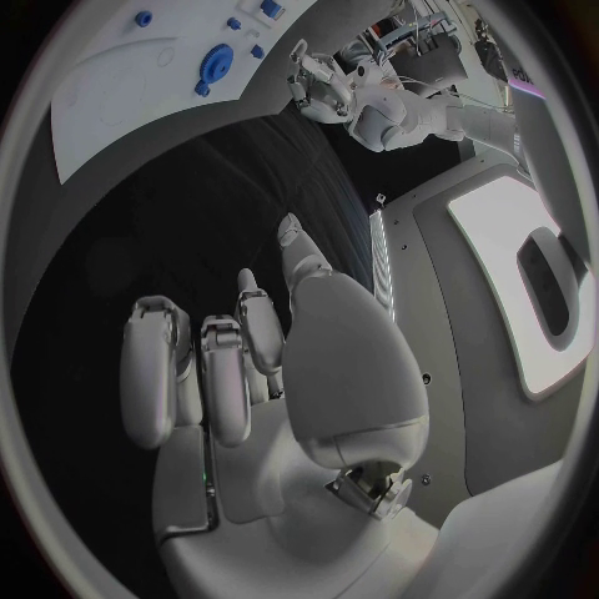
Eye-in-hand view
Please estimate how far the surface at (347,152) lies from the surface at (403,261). I'd say 67.3 in.
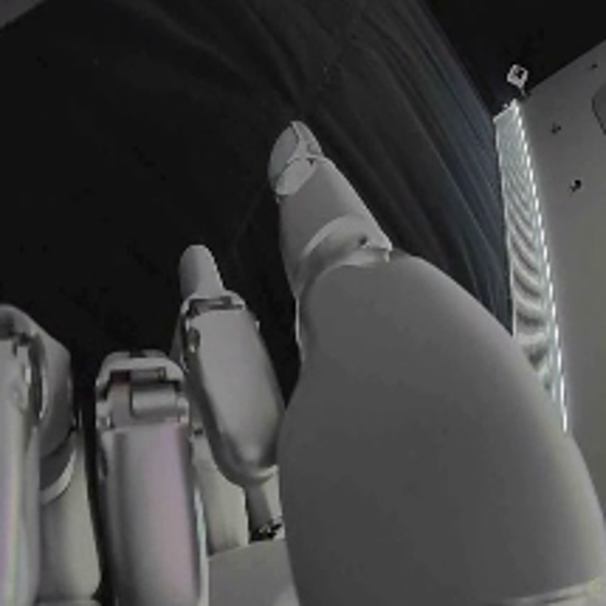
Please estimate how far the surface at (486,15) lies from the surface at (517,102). I'd say 25.5 in.
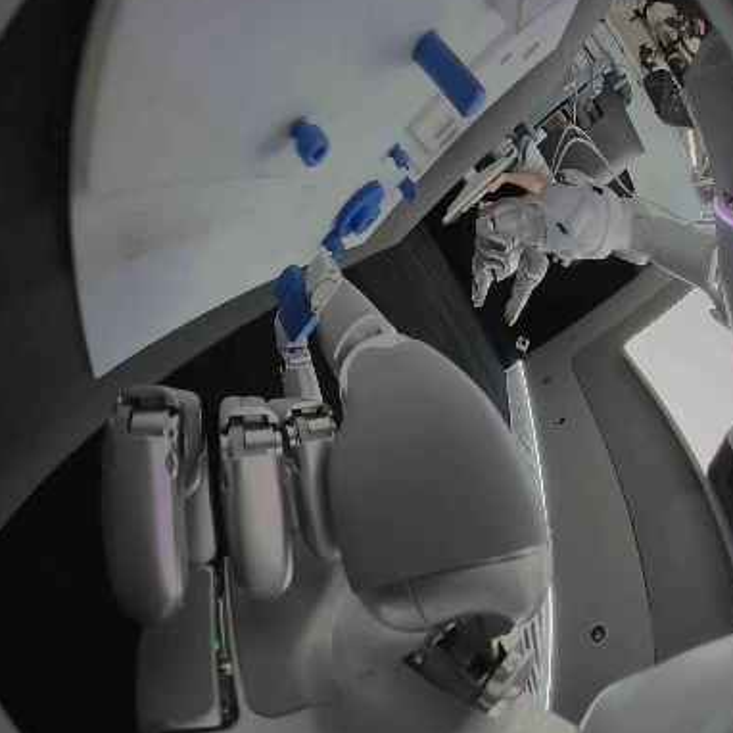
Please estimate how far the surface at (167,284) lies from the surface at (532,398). I'd say 113.7 in.
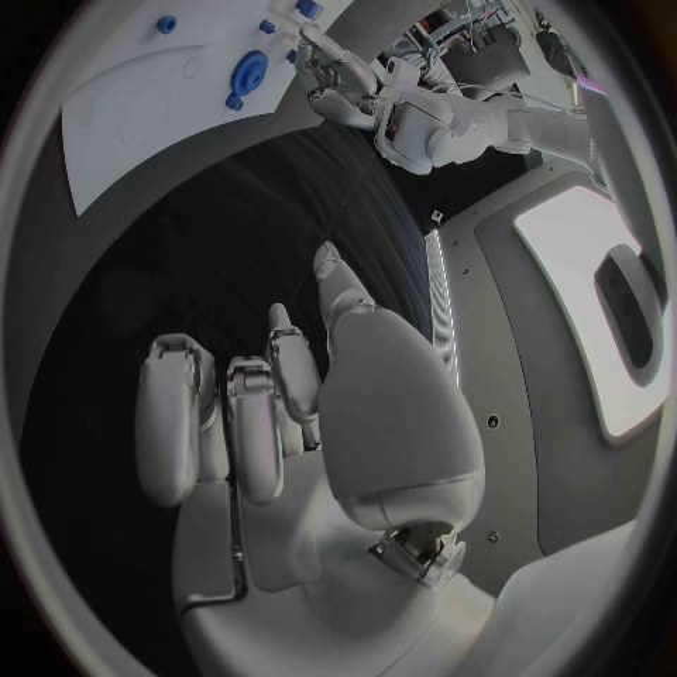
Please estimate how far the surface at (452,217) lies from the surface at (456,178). I'd say 21.6 in.
